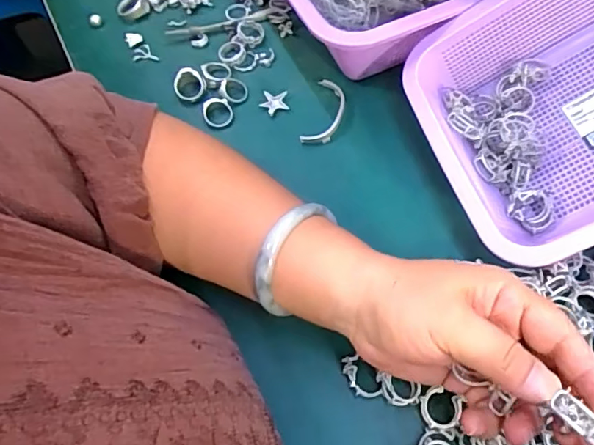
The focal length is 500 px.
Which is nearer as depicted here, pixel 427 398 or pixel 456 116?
pixel 427 398

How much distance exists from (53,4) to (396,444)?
1.546 ft

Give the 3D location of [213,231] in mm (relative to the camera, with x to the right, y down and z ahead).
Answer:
(-46, 4, 300)

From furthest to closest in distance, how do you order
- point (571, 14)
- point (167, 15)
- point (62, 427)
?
point (167, 15) → point (571, 14) → point (62, 427)

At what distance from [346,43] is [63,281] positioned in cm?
22.9

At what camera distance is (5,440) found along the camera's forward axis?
0.182 meters

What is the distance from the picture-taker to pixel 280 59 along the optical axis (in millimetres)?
442

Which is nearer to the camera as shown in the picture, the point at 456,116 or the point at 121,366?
the point at 121,366

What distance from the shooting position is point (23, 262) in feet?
0.714

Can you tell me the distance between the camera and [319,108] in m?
0.419

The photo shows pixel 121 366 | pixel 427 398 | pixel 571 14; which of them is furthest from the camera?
pixel 571 14

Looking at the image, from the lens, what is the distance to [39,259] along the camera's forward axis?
0.728 ft

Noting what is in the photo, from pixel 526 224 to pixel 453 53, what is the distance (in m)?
0.142

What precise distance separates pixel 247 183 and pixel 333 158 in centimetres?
12.2

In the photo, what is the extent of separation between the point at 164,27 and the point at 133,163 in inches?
8.86

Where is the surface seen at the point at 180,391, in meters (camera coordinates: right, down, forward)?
(-0.049, 0.074, 0.233)

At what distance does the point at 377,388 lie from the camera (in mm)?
311

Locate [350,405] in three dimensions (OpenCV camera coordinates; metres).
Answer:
(0.036, 0.116, 0.318)

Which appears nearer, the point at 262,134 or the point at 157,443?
the point at 157,443

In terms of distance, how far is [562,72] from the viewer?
36.4 cm

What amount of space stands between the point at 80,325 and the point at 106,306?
22 mm

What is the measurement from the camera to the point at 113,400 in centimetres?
20.7

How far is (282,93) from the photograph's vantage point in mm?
419
